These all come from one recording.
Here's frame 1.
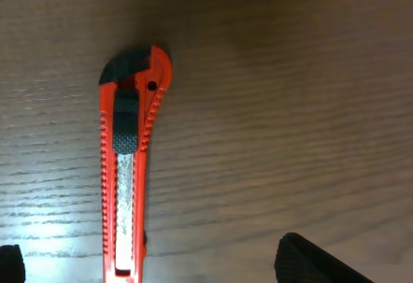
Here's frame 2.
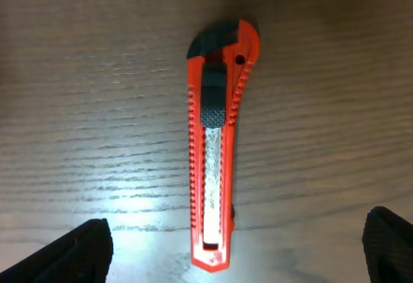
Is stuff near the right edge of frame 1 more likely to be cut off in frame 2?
yes
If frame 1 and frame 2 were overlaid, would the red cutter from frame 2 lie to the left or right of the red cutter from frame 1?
right
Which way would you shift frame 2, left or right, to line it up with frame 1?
left
